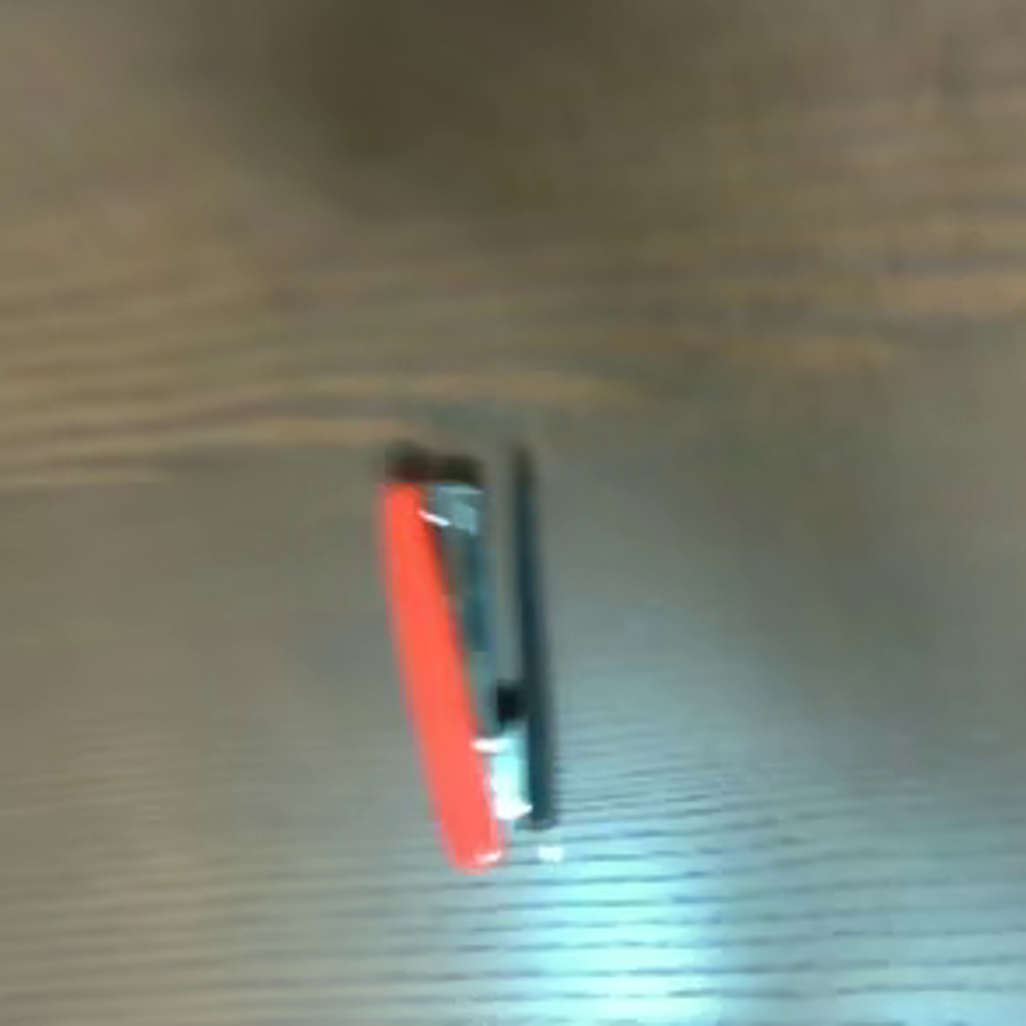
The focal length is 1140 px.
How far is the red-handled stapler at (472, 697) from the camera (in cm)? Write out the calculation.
True size ≈ 11.0 cm
Opposite edges: (454, 456), (486, 865)
Apparent size = sqrt((486 - 454)^2 + (865 - 456)^2) = 410 px
Depth = focal length * true size / apparent size = 1140 * 11.0 / 410 = 30.6 cm
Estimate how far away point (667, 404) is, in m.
0.315
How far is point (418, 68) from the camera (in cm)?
32.2
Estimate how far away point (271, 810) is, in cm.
32.5
